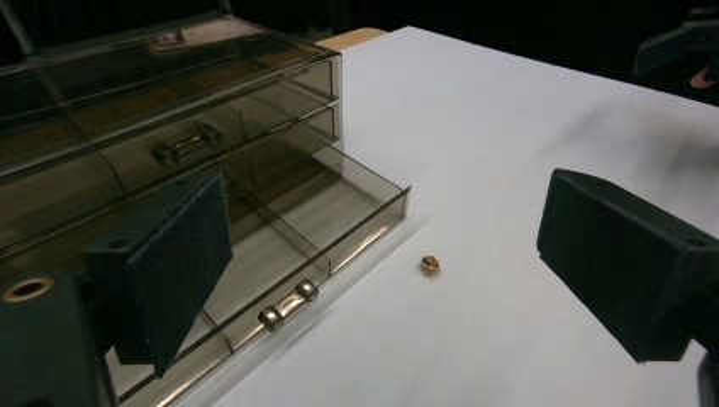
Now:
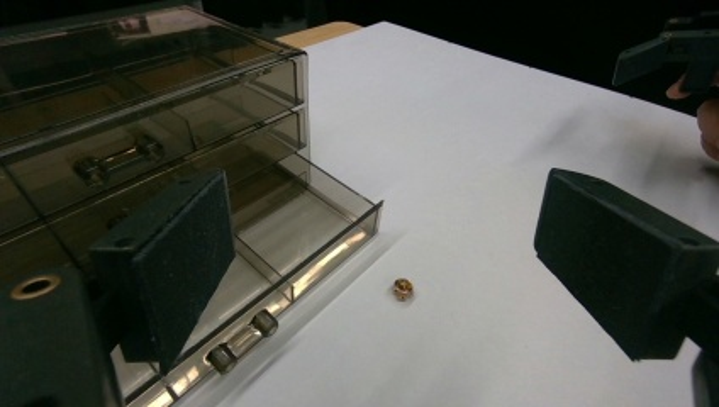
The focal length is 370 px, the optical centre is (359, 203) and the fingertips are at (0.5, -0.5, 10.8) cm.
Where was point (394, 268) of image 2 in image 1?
[422, 247]
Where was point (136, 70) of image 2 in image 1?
[192, 73]
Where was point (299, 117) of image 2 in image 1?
[334, 112]
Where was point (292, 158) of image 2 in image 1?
[325, 150]
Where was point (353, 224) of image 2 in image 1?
[380, 208]
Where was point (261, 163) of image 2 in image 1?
[296, 156]
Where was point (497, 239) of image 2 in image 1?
[519, 223]
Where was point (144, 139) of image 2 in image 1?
[206, 129]
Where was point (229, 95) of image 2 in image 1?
[268, 95]
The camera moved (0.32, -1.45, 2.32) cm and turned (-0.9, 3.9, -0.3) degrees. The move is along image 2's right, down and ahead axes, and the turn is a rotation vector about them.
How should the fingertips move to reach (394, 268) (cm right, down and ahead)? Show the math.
Match in image 1: (422, 247)
Lens distortion: small
Corrected for the turn = (422, 247) rotated by (0.9, -3.9, 0.3) degrees = (396, 241)
Parallax in y = 241 - 268 = -27 px
Pixels from centre = 241 - 203 = 38 px
Depth = (focal length * move down - pixels from centre * move ahead) / parallax = (370 * (-1.45) - 38 * 2.32) / (-27) = (-536.5 - 88.16) / (-27) = -624.66 / (-27) = 23.1 cm
Right of the camera = (x - centre x) * depth / focal length = (394 - 359) * 23.1 / 370 = 2.2 cm
Down from the camera = (y - centre y) * depth / focal length = (268 - 203) * 23.1 / 370 = 4.1 cm
From the fingertips = (right, down, depth) - fingertips = (2.2, 4.1, 23.1) - (0.5, -0.5, 10.8) = (1.7, 4.6, 12.3) cm
Would closing now pinch that exact spot? no
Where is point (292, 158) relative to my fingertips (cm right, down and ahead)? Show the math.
Match in image 1: (325, 150)
Lens distortion: small
Corrected for the turn = (325, 150) rotated by (0.9, -3.9, 0.3) degrees = (300, 143)
Parallax in y = 143 - 158 = -15 px
Pixels from centre = 143 - 203 = -60 px
Depth = (focal length * move down - pixels from centre * move ahead) / parallax = (370 * (-1.45) - (-60) * 2.32) / (-15) = (-536.5 - (-139.2)) / (-15) = -397.3 / (-15) = 26.5 cm
Right of the camera = (x - centre x) * depth / focal length = (292 - 359) * 26.5 / 370 = -4.8 cm
Down from the camera = (y - centre y) * depth / focal length = (158 - 203) * 26.5 / 370 = -3.2 cm
From the fingertips = (right, down, depth) - fingertips = (-4.8, -3.2, 26.5) - (0.5, -0.5, 10.8) = (-5.3, -2.7, 15.7) cm
Would closing now pinch that exact spot? no
